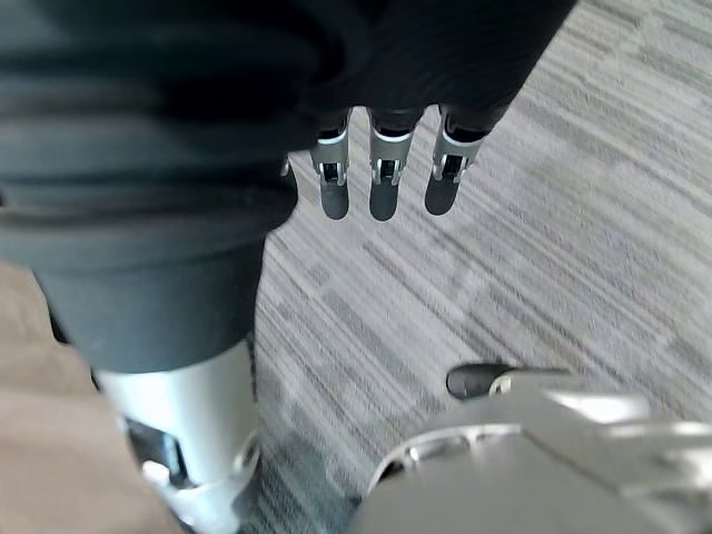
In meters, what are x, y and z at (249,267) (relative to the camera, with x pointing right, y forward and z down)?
(-0.019, 0.067, -0.002)

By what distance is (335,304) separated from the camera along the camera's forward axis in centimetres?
61.2

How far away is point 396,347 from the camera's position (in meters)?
0.566

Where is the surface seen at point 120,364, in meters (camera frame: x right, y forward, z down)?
(-0.042, 0.062, 0.016)

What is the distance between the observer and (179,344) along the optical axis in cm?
6.2

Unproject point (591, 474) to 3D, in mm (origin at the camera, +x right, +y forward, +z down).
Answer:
(139, 190, 111)

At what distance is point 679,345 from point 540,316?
0.181 meters

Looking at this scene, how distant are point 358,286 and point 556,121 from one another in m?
0.450

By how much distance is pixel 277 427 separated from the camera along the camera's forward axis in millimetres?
591

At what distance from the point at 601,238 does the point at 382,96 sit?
0.600 metres

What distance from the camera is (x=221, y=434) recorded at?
7.1cm

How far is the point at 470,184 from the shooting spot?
0.597 metres

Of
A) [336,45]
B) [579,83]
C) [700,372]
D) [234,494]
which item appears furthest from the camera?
[579,83]

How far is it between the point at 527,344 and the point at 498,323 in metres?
0.051

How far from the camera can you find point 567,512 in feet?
0.520

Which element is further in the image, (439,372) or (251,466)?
(439,372)

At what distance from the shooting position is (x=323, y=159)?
0.153 meters

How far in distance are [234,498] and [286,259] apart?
1.963 ft

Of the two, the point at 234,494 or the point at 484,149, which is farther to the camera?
the point at 484,149

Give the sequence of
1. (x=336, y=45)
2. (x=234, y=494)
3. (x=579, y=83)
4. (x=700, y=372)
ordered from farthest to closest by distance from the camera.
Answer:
(x=579, y=83)
(x=700, y=372)
(x=234, y=494)
(x=336, y=45)

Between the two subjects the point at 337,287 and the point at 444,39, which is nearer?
the point at 444,39

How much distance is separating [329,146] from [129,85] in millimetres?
106

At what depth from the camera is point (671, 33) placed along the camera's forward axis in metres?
0.567
